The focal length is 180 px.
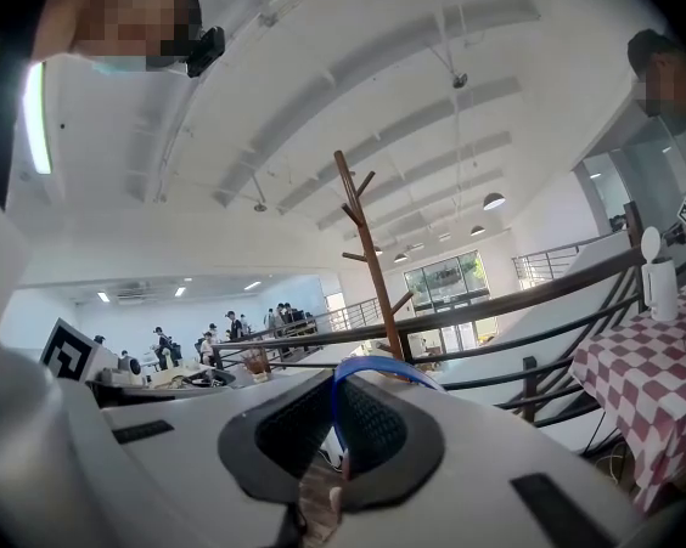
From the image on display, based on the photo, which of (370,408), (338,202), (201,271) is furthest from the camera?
(338,202)

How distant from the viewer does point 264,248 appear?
3880mm

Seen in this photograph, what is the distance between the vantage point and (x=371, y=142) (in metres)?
3.04

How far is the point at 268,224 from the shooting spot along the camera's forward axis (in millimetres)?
4035

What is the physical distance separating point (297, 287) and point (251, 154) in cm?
387.3

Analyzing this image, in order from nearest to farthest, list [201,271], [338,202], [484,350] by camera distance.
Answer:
[484,350], [201,271], [338,202]

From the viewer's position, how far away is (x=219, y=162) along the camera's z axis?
2251 mm

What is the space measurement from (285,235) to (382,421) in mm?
4669

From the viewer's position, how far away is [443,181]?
4.19 m

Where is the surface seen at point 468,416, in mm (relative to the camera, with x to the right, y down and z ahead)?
(48, 53, 50)

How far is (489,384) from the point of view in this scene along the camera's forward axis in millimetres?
706

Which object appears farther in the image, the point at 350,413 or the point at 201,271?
the point at 201,271

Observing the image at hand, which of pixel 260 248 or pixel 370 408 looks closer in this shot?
pixel 370 408

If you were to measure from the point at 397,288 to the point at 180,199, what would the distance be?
702.1 centimetres

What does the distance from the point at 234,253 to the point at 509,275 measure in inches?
291.20

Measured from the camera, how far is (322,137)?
2664 mm

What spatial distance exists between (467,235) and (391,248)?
2785 millimetres

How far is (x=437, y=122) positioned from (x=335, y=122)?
1.83 meters

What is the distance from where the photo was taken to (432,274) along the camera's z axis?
255.28 inches

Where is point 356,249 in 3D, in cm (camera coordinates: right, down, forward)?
(49.8, -87.0, 650.2)

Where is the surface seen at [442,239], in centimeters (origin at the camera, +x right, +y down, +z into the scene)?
(343.5, -120.2, 593.5)

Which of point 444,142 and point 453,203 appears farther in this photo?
point 453,203

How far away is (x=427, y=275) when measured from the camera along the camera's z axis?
659.6 centimetres
